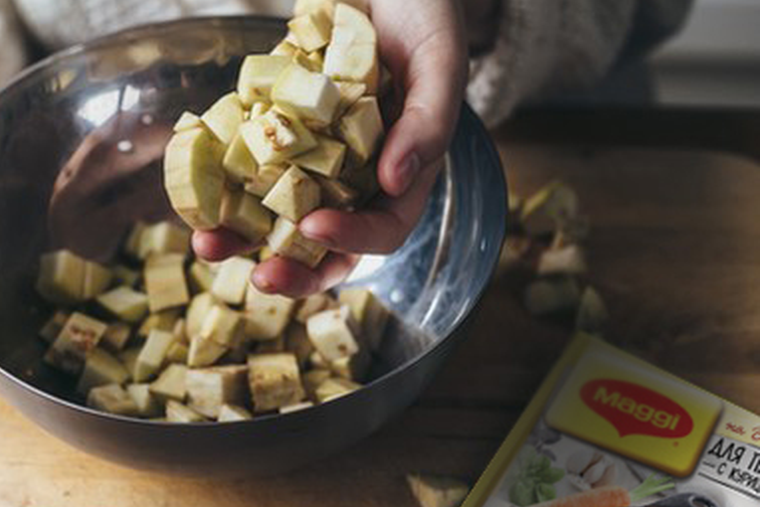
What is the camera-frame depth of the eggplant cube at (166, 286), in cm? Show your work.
Opposite edges: (166, 253), (166, 310)
True span parallel to the image plane ≈ 1.9 cm
Span in the image = 310 − 253 = 57 px
Focal length ≈ 1240 px
Depth = focal length × true span ÷ span in the image = 1240 × 1.9 ÷ 57 = 41.3 cm
